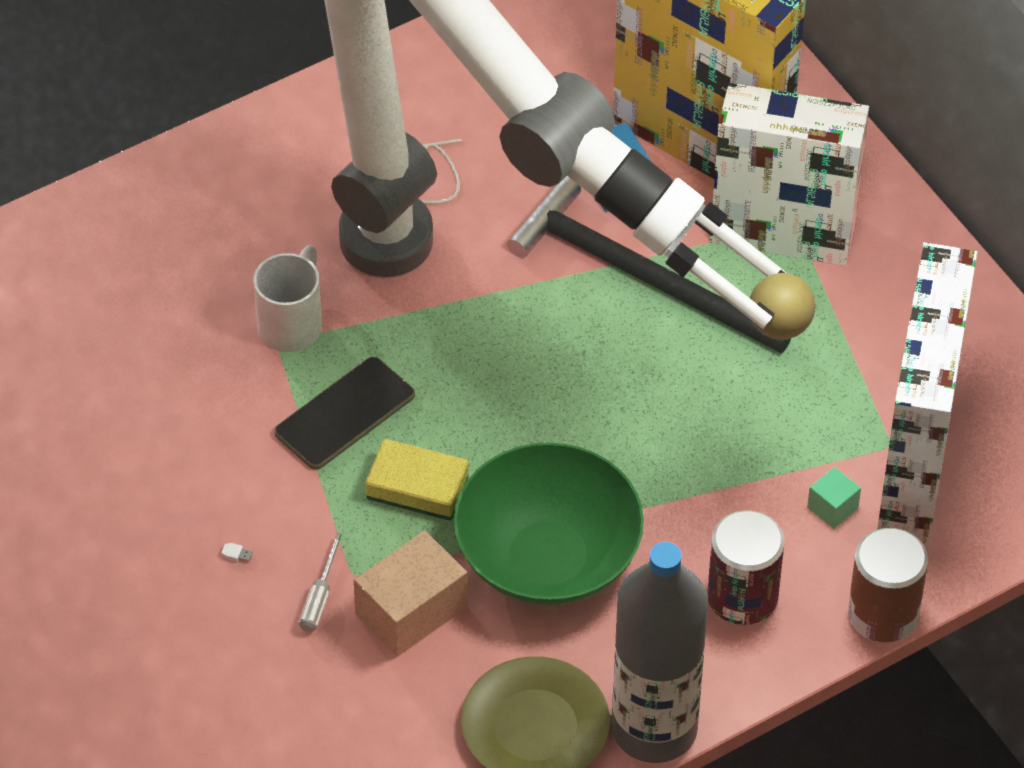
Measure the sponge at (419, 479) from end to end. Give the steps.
Physical size ≈ 9.7 cm
Endpoints: (372, 467), (460, 490)
Size in pixels = √((460 − 372)² + (490 − 467)²) = 91 px
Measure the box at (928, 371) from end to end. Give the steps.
Physical size ≈ 29.8 cm
Endpoints: (902, 529), (949, 247)
Size in pixels = √((949 − 902)² + (529 − 247)²) = 286 px
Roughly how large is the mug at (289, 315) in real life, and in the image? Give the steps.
Physical size ≈ 10.7 cm
Endpoints: (284, 253), (292, 351)
Size in pixels = √((292 − 284)² + (351 − 253)²) = 98 px
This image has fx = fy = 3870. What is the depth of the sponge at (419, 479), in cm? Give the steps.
Distance = focal length × physical size / size in pixels = 3870 × 9.7 / 91 = 412.5 cm
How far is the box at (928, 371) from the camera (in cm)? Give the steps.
Distance = focal length × physical size / size in pixels = 3870 × 29.8 / 286 = 403.2 cm
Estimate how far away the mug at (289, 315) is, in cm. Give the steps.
Distance = focal length × physical size / size in pixels = 3870 × 10.7 / 98 = 422.5 cm
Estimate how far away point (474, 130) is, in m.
4.402
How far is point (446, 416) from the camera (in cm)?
416.3
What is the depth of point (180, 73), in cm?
553.8
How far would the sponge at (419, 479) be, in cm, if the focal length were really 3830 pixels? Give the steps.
Distance = focal length × physical size / size in pixels = 3830 × 9.7 / 91 = 408.3 cm
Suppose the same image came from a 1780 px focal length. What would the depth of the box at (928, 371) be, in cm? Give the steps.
Distance = focal length × physical size / size in pixels = 1780 × 29.8 / 286 = 185.5 cm
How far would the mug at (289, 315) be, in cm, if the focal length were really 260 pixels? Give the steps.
Distance = focal length × physical size / size in pixels = 260 × 10.7 / 98 = 28.4 cm
